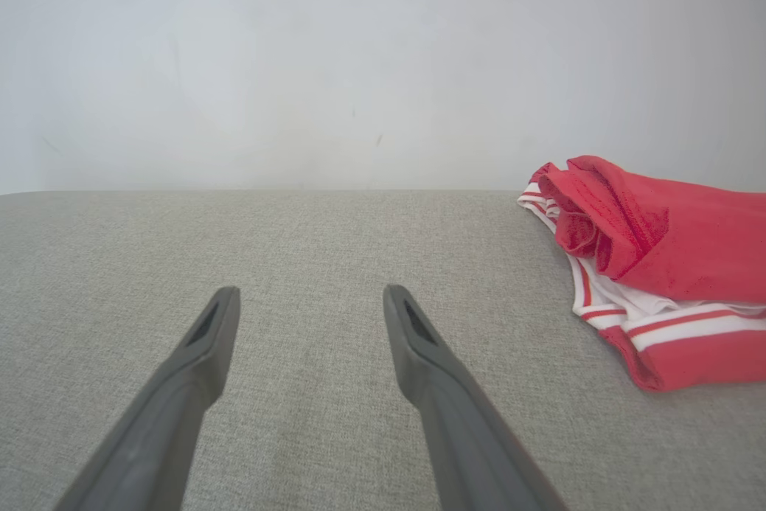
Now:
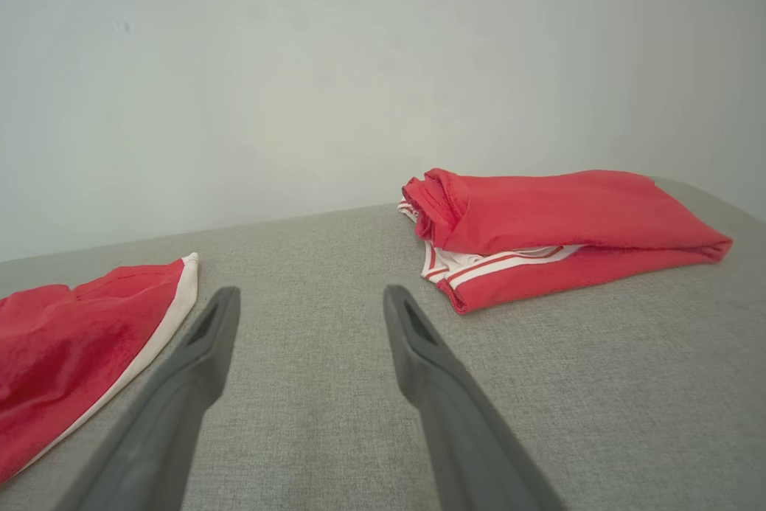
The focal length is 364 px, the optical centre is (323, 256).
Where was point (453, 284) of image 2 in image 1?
[638, 342]
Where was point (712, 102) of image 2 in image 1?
out of view
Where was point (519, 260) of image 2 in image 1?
[738, 322]
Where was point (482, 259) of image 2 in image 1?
[680, 309]
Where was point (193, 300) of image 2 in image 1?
[248, 286]
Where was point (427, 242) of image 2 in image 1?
[575, 261]
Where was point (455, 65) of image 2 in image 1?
[614, 22]
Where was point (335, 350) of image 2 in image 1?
hidden
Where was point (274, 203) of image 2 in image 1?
[344, 168]
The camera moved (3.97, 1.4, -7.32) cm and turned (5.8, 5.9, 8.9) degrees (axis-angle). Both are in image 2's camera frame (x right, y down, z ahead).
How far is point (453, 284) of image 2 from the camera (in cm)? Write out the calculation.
Match in image 1: (638, 342)
Lens distortion: too large to triangulate
Estimated depth ≈ 23.1 cm
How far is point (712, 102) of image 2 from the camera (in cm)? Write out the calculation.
Match in image 1: out of view, so can't triangulate
Estimated depth ≈ 44.2 cm
